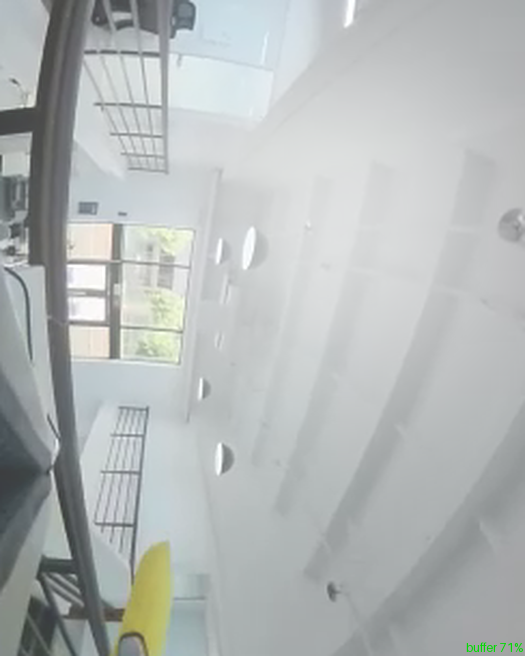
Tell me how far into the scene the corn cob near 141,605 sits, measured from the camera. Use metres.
0.21
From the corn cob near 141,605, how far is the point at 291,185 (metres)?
6.90
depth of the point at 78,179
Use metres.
6.65
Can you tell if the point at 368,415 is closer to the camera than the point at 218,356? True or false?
True.
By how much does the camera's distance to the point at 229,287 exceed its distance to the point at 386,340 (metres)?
3.26
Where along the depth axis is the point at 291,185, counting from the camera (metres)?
6.44
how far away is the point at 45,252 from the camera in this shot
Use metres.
0.66
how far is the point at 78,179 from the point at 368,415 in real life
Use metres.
7.24
